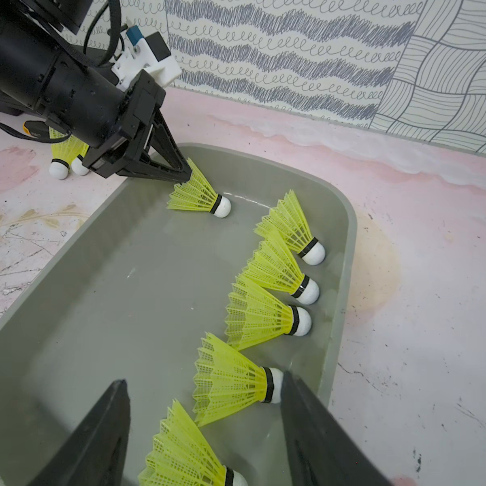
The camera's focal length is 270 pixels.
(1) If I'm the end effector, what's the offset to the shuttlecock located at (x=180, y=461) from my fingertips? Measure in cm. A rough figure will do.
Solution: 2 to the left, 12 down, 4 forward
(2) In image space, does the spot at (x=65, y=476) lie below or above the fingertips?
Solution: below
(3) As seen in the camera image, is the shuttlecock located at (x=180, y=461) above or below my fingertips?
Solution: below
